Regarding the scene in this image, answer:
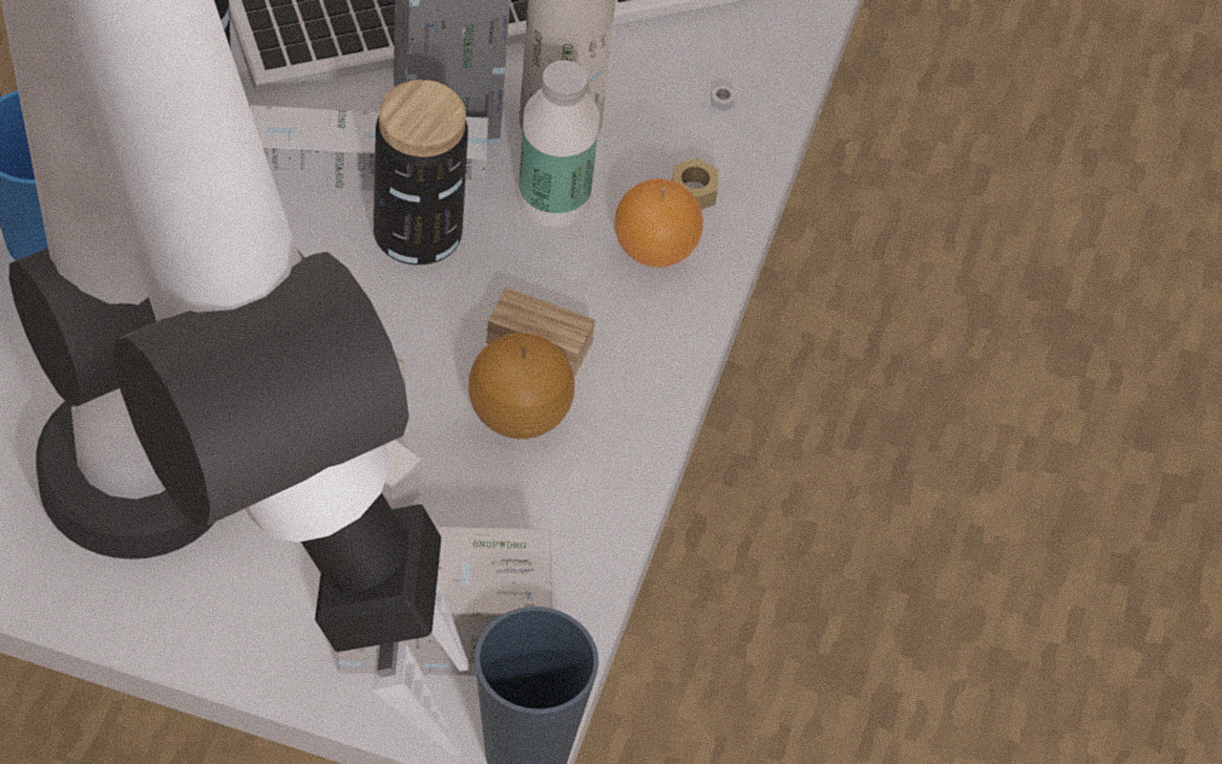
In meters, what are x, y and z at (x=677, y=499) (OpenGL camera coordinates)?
(0.063, -0.112, -3.107)

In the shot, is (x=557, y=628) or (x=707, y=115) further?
(x=707, y=115)

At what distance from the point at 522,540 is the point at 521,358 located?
148 millimetres

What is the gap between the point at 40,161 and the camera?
6.137 ft

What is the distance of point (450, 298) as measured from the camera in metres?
2.252

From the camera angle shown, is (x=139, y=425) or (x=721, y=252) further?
(x=721, y=252)

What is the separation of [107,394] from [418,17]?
0.374 metres

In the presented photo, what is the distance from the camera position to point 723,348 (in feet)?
7.363

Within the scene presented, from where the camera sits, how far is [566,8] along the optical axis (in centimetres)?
221.8

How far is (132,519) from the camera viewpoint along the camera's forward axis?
6.847 feet

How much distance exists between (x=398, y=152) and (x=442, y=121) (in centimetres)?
3.6

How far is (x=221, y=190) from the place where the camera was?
1.515 m

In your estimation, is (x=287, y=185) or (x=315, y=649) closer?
(x=315, y=649)

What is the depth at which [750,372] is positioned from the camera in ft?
10.499

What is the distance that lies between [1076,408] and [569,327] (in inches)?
43.51

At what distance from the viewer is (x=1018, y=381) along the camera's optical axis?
10.556 feet

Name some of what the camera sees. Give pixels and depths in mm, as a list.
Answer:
- bottle (558, 147): 2225 mm
- nut (723, 93): 2374 mm

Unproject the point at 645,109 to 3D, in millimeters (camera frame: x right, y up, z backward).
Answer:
(25, 197, -2364)
